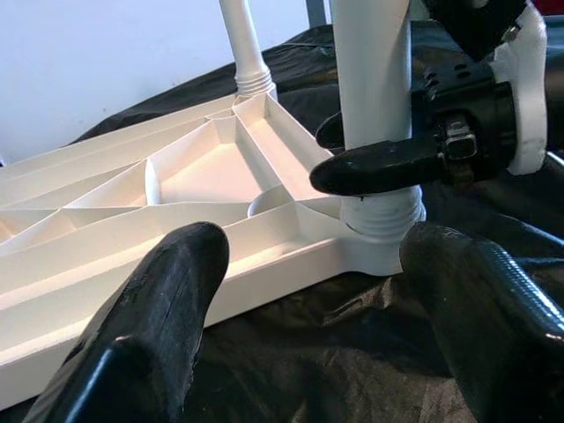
**quick q: the spot at x=287, y=106 under 10 inches from the cam?**
No.

**I need to know which is nearer the camera, the spot at x=248, y=233 or the spot at x=443, y=349.**
The spot at x=443, y=349.

**Is the separation between the spot at x=521, y=197 and the camera under 20 inches?**
Yes.

